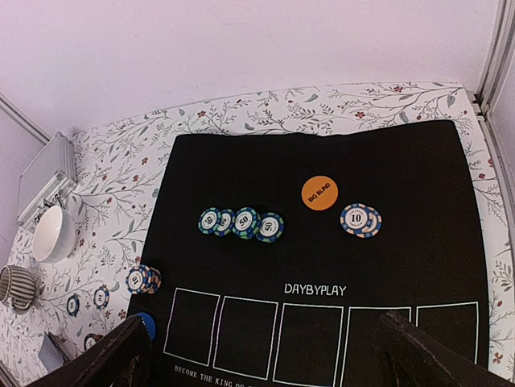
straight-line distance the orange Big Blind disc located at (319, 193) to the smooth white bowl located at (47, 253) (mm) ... 526
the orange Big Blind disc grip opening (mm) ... 47
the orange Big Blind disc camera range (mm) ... 352
